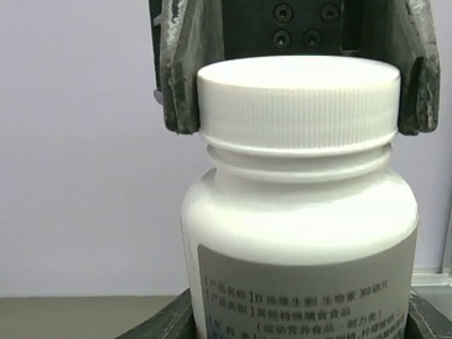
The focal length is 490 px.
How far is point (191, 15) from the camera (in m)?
0.090
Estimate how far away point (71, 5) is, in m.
0.701
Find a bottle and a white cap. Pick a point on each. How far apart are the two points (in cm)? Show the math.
Bottle: pixel (299, 225), depth ≈ 8.6 cm
White cap: pixel (305, 105), depth ≈ 7.6 cm
Offset across the image ≈ 1.9 cm
Depth offset = 8.6 - 7.6 = 1.0 cm
Distance = √(offset across the image² + depth offset²) = √(1.9² + 1.0²) = 2.1 cm
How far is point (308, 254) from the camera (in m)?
0.085
